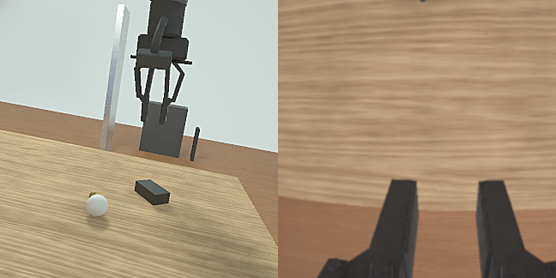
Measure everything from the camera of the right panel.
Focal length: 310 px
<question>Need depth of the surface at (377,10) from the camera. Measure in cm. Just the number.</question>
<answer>20.8</answer>
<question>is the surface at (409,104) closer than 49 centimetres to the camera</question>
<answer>yes</answer>
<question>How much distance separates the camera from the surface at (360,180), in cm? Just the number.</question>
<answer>29.2</answer>
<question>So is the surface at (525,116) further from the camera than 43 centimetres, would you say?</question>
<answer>no</answer>
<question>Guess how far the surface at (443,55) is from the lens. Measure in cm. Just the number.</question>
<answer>21.9</answer>
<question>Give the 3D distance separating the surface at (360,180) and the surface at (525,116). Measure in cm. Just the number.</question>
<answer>16.3</answer>
